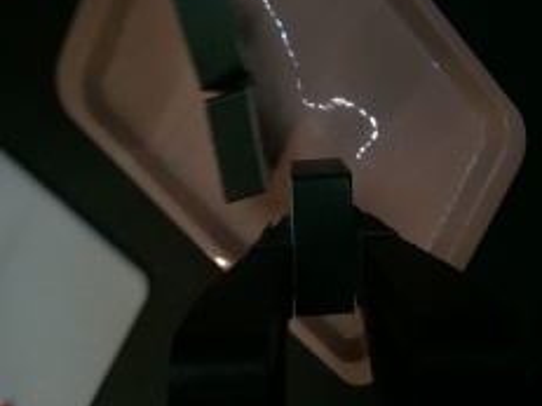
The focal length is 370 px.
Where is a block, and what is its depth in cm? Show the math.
Pixel: (200, 3)
Edges: (186, 37), (233, 21)
Size in the image = sqrt((233 - 186)^2 + (37 - 21)^2) = 50 px
Physical size: about 2.0 cm
Depth = focal length * physical size / size in the image = 370 * 2.0 / 50 = 14.8 cm
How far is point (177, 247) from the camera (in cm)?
20.4
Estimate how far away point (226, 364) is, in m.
0.070
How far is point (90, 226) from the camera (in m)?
0.199
